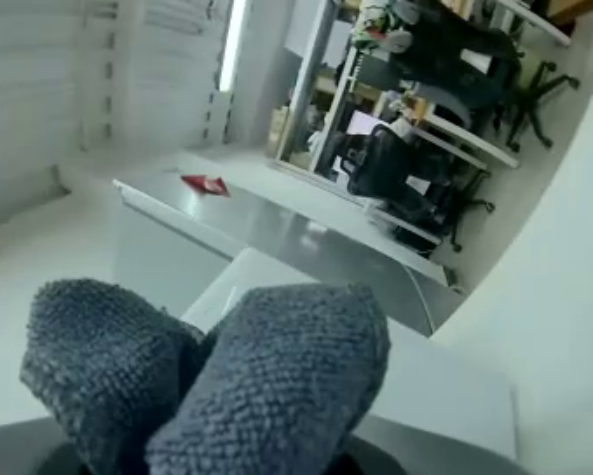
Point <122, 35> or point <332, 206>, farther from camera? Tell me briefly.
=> Farther: point <332, 206>
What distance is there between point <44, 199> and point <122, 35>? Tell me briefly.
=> Somewhere around 4.5 feet.
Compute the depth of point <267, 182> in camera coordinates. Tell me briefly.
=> 8.4 feet from the camera.
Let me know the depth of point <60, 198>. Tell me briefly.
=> Depth: 4.5 feet.
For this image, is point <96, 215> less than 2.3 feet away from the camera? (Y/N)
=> N
